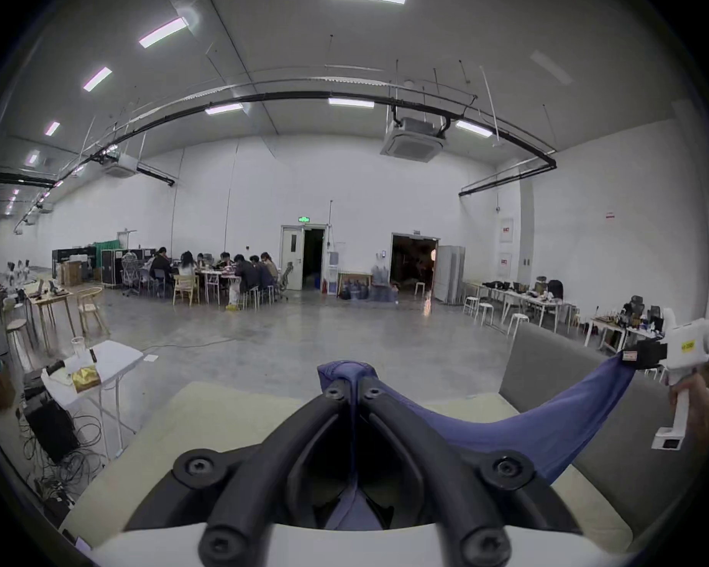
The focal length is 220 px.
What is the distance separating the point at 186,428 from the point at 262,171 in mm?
7296

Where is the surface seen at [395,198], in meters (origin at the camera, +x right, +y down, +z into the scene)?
(1.340, -2.746, 6.657)

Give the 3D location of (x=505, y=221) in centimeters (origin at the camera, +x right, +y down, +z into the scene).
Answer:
(552.3, -226.3, 654.9)

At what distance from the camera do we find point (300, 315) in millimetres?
4358

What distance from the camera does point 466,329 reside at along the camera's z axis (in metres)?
4.079

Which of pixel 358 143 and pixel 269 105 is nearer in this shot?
pixel 269 105

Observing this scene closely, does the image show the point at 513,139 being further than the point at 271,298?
No

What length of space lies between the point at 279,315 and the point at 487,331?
4354 mm

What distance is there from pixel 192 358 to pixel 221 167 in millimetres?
6750

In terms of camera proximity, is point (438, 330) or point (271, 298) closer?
point (438, 330)

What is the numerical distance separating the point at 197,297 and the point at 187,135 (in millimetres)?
5809

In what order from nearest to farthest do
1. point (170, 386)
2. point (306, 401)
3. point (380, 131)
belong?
point (306, 401) < point (170, 386) < point (380, 131)

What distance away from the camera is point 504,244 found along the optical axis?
668.0cm

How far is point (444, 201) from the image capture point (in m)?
6.812

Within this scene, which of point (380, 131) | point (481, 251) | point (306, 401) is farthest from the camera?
point (481, 251)

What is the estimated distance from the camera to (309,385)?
2.000 meters

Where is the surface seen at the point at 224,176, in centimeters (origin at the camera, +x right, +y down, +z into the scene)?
(-438.2, -365.2, 597.6)

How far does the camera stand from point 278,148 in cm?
603.1

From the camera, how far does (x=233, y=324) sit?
11.172 ft

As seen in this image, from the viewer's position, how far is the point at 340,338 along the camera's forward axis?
3.409 metres

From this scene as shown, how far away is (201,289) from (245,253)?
2211 millimetres

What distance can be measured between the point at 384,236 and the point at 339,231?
4.651ft

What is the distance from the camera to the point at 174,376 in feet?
5.241
